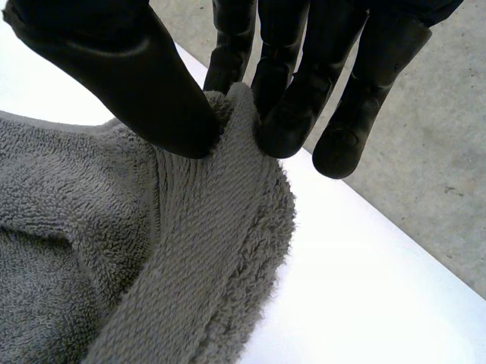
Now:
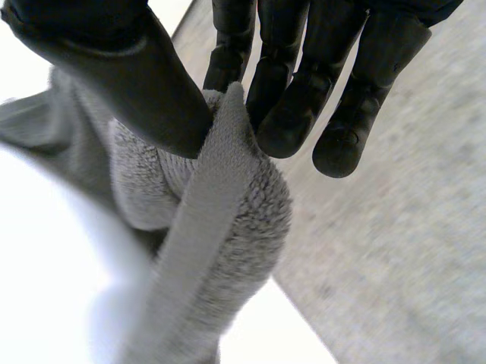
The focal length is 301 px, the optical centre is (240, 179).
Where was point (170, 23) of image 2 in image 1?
out of view
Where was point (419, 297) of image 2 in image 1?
[435, 113]
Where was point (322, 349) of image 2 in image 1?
[343, 184]
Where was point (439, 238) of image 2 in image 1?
[457, 49]
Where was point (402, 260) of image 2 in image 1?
[418, 81]
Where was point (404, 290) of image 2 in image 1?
[420, 110]
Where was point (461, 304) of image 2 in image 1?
[476, 109]
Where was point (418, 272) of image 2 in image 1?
[434, 89]
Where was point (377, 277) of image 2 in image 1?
[393, 105]
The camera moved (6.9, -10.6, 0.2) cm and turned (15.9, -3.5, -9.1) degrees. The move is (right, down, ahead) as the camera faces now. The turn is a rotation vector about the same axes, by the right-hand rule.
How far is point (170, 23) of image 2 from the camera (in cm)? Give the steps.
In image 1: out of view, so can't triangulate
Depth: about 84.9 cm
